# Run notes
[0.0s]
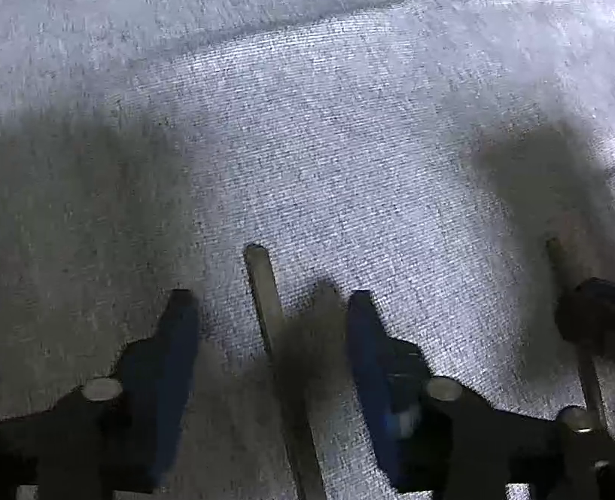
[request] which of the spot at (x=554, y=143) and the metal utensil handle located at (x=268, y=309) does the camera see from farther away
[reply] Comparing the metal utensil handle located at (x=268, y=309) and the spot at (x=554, y=143), the more distant object is the spot at (x=554, y=143).
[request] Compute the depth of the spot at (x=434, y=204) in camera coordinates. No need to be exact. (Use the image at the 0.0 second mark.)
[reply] In camera coordinates, the spot at (x=434, y=204) has a depth of 16 centimetres.
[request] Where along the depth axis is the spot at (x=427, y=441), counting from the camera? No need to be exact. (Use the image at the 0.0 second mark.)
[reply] The photo places the spot at (x=427, y=441) at a depth of 8 centimetres.
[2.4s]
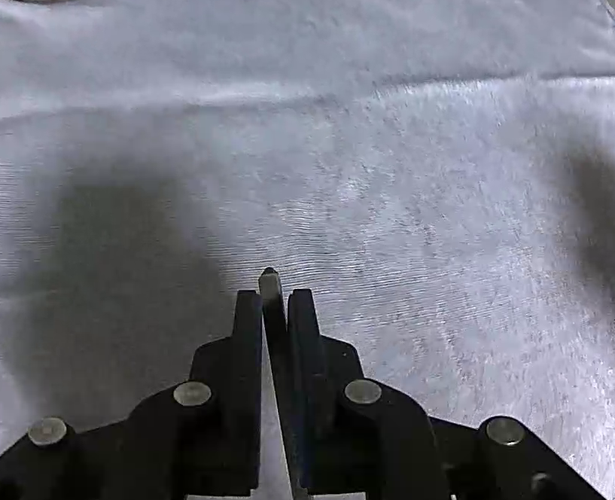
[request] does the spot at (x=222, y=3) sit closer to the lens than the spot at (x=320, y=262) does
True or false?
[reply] false
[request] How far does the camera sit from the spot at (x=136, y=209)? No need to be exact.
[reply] The z-distance from the camera to the spot at (x=136, y=209) is 22 centimetres.
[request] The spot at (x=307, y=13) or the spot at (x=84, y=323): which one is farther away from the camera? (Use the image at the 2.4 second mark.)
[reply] Of the spot at (x=307, y=13) and the spot at (x=84, y=323), the one farther from the camera is the spot at (x=307, y=13).
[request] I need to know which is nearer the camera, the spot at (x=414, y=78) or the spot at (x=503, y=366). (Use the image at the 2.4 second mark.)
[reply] Of the spot at (x=414, y=78) and the spot at (x=503, y=366), nearest the camera position is the spot at (x=503, y=366).
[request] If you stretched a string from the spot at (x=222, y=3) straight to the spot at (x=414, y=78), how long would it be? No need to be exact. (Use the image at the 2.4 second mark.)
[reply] Going straight from the spot at (x=222, y=3) to the spot at (x=414, y=78) covers 14 centimetres.
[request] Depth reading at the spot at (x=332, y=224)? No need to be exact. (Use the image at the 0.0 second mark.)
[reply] Measured from the camera, the spot at (x=332, y=224) is 15 centimetres away.
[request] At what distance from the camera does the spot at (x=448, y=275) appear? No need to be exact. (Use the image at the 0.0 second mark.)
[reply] In camera coordinates, the spot at (x=448, y=275) has a depth of 15 centimetres.
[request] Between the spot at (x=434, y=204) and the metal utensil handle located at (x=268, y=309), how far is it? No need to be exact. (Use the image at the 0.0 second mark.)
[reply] The estimated distance from the spot at (x=434, y=204) to the metal utensil handle located at (x=268, y=309) is 7 centimetres.
